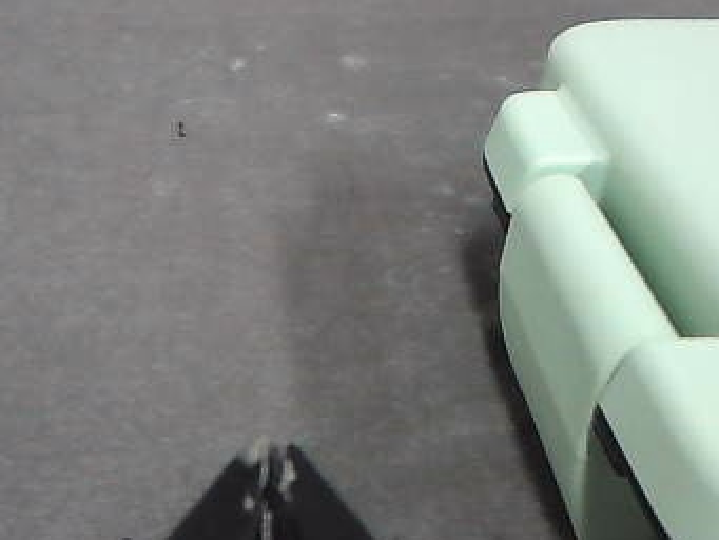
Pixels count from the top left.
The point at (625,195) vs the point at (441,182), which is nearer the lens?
The point at (625,195).
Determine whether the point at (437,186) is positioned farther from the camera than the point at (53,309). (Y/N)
Y.
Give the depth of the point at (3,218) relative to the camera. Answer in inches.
Approx. 14.7 inches.
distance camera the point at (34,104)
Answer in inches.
Approx. 18.2 inches.
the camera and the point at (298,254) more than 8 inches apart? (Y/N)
Y.
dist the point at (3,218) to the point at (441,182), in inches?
Approx. 7.2 inches.
